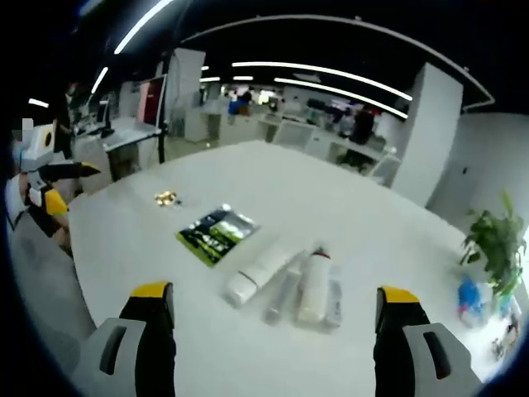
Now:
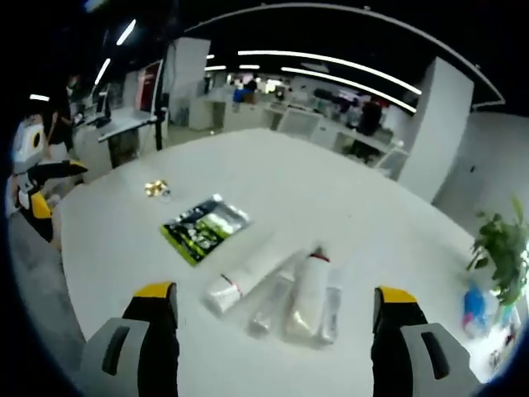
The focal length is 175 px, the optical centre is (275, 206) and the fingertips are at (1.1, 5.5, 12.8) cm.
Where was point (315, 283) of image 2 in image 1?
[319, 277]
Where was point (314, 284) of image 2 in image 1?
[318, 277]
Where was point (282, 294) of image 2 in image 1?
[291, 286]
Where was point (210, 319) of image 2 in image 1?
[228, 310]
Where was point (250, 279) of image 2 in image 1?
[264, 274]
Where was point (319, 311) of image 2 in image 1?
[324, 299]
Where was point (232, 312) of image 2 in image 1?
[250, 302]
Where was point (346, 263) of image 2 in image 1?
[346, 261]
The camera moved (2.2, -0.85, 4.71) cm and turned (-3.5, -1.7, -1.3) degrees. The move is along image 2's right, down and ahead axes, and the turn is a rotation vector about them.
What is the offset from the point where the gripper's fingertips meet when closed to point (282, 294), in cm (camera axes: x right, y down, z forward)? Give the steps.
In image 1: (291, 286)
Lens distortion: too large to triangulate
Depth ≈ 21.6 cm
Right of the camera ≈ 1.0 cm
Down from the camera ≈ 12.0 cm
From the fingertips = (right, down, depth) − fingertips = (1.0, 12.0, 21.6) − (1.1, 5.5, 12.8) = (-0.1, 6.5, 8.8) cm
Between the fingers? no
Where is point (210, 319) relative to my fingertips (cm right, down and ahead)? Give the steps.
In image 1: (228, 310)
Lens distortion: too large to triangulate
Depth ≈ 18.7 cm
Right of the camera ≈ -8.7 cm
Down from the camera ≈ 15.2 cm
From the fingertips = (right, down, depth) − fingertips = (-8.7, 15.2, 18.7) − (1.1, 5.5, 12.8) = (-9.8, 9.7, 5.9) cm
Between the fingers? no
